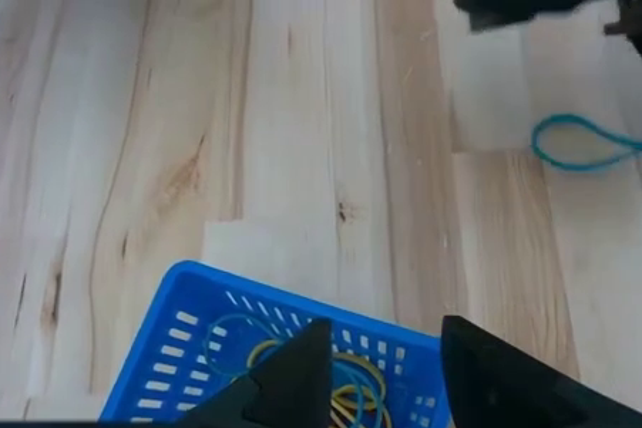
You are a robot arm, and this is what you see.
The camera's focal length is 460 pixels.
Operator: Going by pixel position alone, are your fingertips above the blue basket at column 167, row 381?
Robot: Yes.
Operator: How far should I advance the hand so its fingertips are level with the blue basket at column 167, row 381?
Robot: Approximately 59 mm.
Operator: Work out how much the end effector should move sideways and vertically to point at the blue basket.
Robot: Left 83 mm; down 54 mm.
